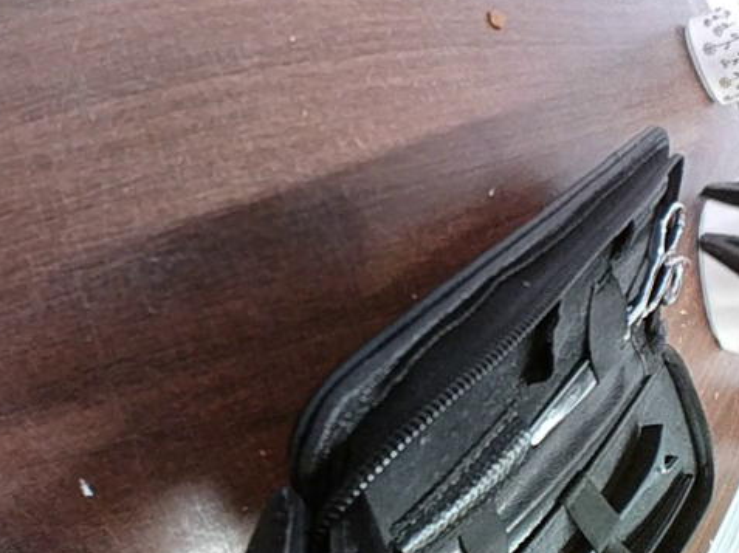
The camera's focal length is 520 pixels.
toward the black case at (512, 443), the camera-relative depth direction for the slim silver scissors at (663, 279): closer
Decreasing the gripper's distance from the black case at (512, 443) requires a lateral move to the right.
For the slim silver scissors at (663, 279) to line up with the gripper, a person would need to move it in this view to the left.
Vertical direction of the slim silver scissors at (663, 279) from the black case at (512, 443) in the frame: up
